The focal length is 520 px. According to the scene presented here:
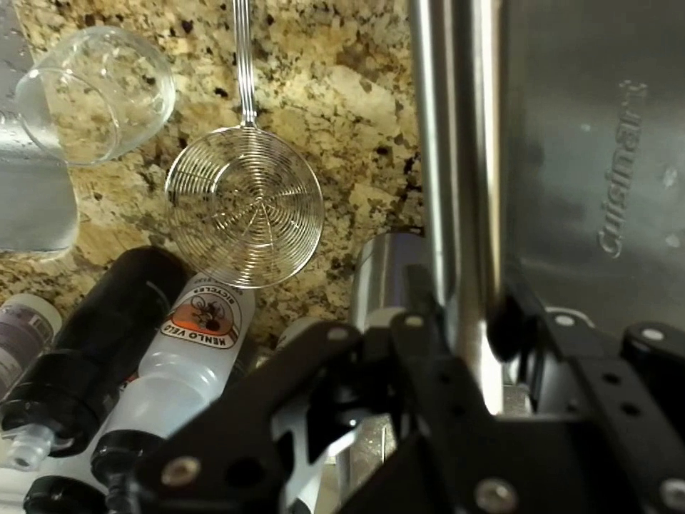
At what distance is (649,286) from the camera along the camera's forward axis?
0.53 metres

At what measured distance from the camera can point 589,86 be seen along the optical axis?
0.42m

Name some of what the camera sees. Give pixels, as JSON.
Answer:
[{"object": "wire skimmer", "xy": [247, 206]}]

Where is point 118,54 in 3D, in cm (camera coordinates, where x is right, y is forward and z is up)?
(-17.0, 40.8, 15.4)

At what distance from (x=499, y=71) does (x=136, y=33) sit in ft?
1.29

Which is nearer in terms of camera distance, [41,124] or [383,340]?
[383,340]

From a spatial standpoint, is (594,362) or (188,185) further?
(188,185)

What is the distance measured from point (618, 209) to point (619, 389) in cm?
44.8

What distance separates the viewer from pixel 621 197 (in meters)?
0.47

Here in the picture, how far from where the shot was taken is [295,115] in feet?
1.46

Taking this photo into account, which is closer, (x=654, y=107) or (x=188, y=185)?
(x=654, y=107)

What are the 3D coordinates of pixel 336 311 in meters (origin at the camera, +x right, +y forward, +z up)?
(-0.006, 0.568, -0.059)

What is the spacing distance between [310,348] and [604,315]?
0.53 meters

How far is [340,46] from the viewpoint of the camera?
408 millimetres

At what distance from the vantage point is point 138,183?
0.51 m

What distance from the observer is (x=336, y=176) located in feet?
1.55

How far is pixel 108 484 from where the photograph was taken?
385mm

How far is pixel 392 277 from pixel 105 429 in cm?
24.9
